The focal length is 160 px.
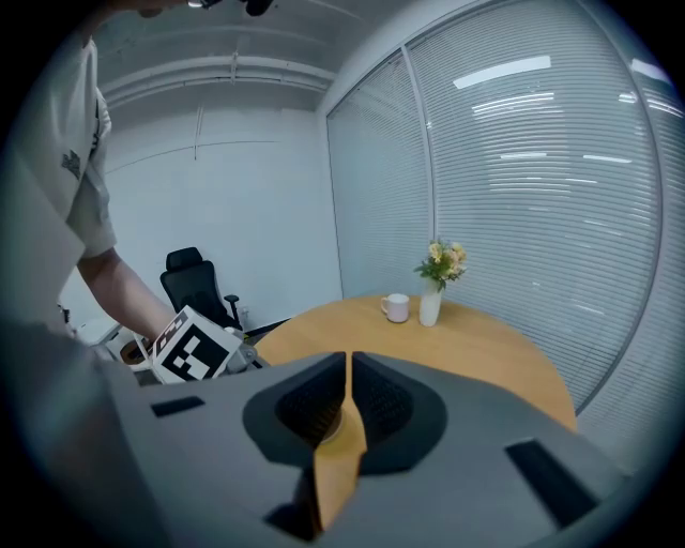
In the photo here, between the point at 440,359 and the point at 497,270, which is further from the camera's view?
the point at 497,270

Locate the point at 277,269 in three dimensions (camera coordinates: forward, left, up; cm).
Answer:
(162.1, 74.0, 3.0)

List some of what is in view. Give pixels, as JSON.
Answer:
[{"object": "window blinds", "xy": [536, 138]}]

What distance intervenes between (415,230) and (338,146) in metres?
1.152

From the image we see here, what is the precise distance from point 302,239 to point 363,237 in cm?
69.8

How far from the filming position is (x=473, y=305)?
2.399ft

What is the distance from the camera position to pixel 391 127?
0.840 m

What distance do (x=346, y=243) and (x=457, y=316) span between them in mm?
1222

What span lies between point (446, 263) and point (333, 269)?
1.515 meters

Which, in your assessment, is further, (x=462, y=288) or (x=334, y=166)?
(x=334, y=166)

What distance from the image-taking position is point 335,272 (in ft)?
6.257

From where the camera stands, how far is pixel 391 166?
3.111 ft

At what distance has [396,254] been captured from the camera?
1.110 m

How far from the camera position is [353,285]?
168.1 cm

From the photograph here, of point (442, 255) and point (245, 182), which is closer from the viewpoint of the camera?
point (442, 255)

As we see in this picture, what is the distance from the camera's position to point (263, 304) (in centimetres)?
161.9

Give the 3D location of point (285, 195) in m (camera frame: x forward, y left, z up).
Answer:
(1.519, 0.650, 0.797)

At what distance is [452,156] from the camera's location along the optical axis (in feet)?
2.077
